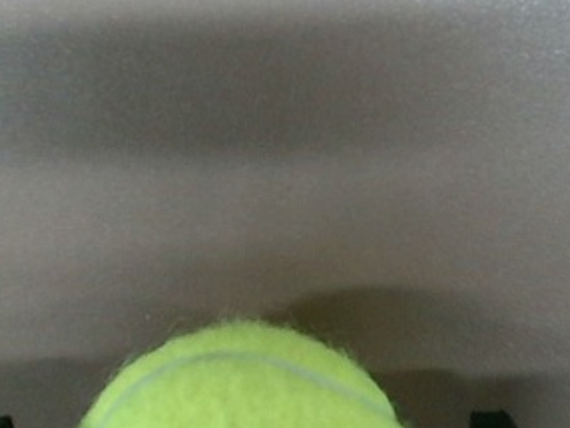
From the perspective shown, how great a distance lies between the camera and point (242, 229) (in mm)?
166

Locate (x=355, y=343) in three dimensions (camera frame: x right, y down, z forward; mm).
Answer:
(15, 28, 170)

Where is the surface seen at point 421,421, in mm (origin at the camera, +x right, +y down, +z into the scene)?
(30, 45, 172)

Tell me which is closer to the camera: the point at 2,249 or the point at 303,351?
the point at 303,351

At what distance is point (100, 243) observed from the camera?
0.171m

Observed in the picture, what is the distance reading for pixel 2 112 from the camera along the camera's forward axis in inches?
6.54

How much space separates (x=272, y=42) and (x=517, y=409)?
3.70 inches

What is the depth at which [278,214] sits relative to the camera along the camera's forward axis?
0.539 feet

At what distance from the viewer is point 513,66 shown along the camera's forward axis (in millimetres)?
151

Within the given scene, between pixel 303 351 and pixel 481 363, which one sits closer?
pixel 303 351

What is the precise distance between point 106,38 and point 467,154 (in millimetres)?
78

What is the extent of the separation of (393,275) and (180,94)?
59mm

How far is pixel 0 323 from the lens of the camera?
0.586 feet

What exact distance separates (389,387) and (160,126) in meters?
0.075

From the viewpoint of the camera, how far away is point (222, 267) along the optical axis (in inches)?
6.65

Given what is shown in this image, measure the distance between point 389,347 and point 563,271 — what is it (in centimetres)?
4.0

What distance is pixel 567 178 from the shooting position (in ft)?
0.509

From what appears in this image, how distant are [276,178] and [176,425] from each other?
0.185 ft

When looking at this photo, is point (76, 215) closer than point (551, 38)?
No

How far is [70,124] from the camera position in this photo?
0.165m

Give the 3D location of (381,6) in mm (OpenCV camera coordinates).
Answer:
(19, -41, 151)
